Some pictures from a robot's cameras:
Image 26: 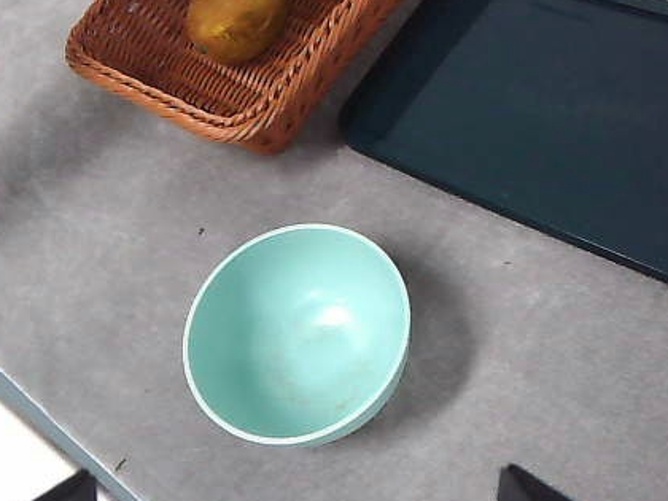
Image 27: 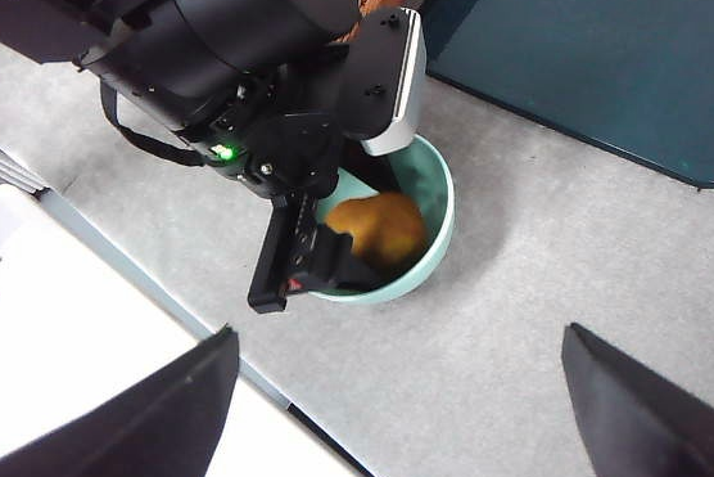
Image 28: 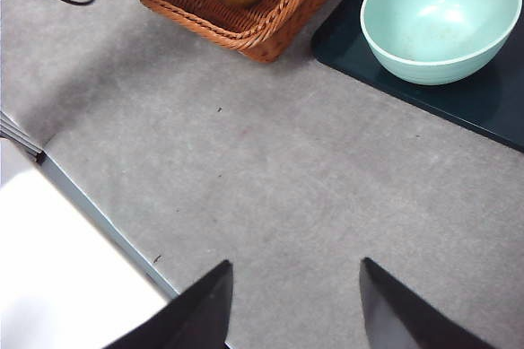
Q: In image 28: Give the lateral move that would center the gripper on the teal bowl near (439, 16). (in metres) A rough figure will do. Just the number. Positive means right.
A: +0.13
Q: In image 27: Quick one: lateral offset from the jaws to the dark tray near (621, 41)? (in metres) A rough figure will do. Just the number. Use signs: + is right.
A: +0.16
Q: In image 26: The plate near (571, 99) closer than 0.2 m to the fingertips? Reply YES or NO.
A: NO
